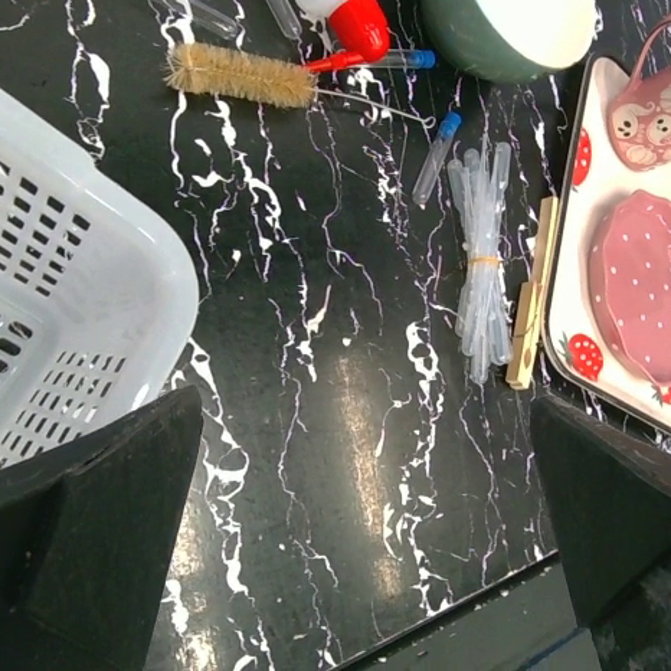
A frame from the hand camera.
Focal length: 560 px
If someone meant to list the red cap at pixel x=359, y=22 and the brush at pixel x=202, y=69 from right to left but mistakenly went left to right, which would they name first, the red cap at pixel x=359, y=22 or the brush at pixel x=202, y=69? -> the brush
If the image is rotated 180 degrees, which side of the brush at pixel x=202, y=69 does the red cap at pixel x=359, y=22 end up on: left or right? -> left
